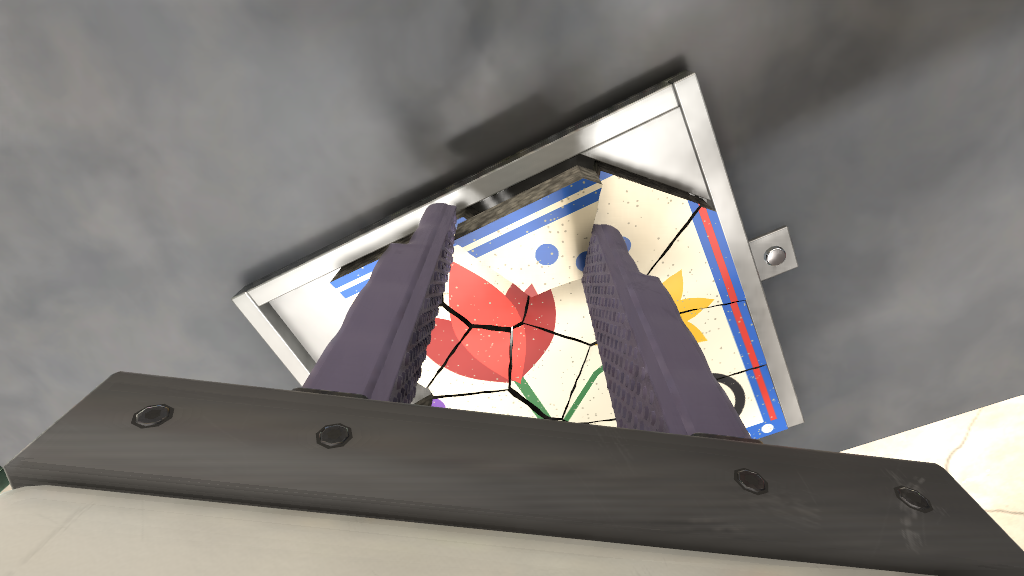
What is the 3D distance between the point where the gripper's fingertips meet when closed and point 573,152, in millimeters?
51

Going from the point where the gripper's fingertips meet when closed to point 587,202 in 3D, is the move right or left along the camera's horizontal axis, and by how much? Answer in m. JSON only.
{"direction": "right", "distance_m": 0.025}

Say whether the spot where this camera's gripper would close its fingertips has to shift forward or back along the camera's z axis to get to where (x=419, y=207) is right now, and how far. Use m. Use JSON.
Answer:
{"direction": "forward", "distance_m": 0.032}

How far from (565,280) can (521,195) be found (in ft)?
0.13

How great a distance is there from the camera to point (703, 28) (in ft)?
0.71

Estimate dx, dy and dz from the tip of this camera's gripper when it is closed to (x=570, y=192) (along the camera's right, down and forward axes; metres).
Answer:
(0.018, -0.017, -0.014)

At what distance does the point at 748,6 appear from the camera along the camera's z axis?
0.702 ft

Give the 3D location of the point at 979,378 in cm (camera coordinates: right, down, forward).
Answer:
(26.2, 5.1, 29.3)

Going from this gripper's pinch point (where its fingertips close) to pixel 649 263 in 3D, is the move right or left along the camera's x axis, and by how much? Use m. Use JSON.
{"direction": "right", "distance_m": 0.059}

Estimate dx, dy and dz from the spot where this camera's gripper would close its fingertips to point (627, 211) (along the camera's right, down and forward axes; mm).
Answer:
(47, -15, 18)

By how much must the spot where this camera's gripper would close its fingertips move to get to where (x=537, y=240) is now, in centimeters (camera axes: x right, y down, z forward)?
(0.6, 0.0, -0.6)

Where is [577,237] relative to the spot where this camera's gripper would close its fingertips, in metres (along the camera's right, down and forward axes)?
(0.022, -0.001, -0.006)

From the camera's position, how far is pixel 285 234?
0.26 metres

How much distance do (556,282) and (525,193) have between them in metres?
0.04

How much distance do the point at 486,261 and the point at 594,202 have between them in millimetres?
48

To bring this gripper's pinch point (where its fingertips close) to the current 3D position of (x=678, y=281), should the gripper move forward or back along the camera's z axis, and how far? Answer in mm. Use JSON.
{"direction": "forward", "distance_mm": 32}

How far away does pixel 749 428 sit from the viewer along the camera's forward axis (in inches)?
10.91

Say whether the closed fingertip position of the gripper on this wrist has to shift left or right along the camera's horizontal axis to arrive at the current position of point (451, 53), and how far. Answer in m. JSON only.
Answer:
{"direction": "left", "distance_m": 0.029}

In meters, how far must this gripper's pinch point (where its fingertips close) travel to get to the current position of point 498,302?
0.05

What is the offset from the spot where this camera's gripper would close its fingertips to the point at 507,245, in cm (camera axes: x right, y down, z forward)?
(-0.5, 0.2, -0.5)
